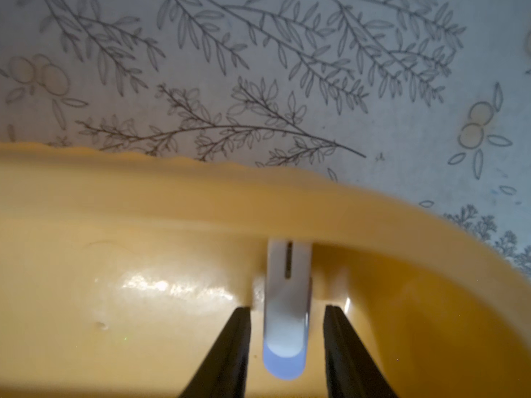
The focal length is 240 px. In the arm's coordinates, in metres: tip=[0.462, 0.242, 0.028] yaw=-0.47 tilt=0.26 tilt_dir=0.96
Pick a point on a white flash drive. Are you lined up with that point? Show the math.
White flash drive: pixel (287, 302)
Spot straight below the gripper: (288, 319)
Gap right in the image ≈ -0.001 m
Gap up in the image ≈ 0.012 m
Image right, in the arm's axes = (cos(yaw), sin(yaw)) = (cos(-0.47), sin(-0.47)) = (0.892, -0.453)
Image up, in the arm's axes = (-sin(yaw), cos(yaw)) = (0.453, 0.892)
Move = gap right × image right + gap up × image up = -0.001 × (0.892, -0.453) + 0.012 × (0.453, 0.892) = (0.005, 0.011) m
Target = tip + move = (0.462, 0.242) + (0.005, 0.011) = (0.467, 0.253) m
Length of the move = √(0.005² + 0.011²) = 0.012 m
Lined up (within 0.02 m)? 0.012 < 0.02, so yes
